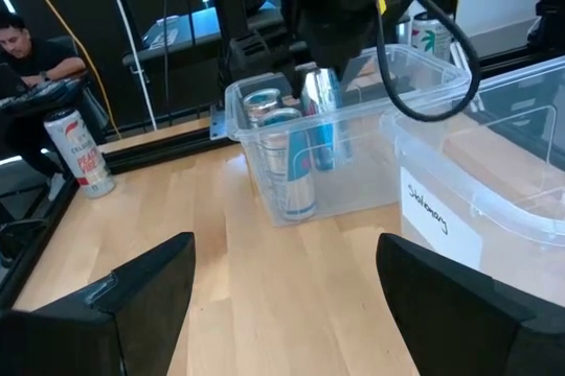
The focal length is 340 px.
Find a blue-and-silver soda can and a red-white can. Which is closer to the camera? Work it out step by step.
Blue-and-silver soda can: pixel (286, 149), depth ≈ 37.3 cm
Red-white can: pixel (69, 134), depth ≈ 55.3 cm
Comparison: 37.3 < 55.3
Answer: blue-and-silver soda can
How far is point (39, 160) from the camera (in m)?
2.496
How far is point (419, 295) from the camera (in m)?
0.081
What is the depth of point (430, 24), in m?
0.511
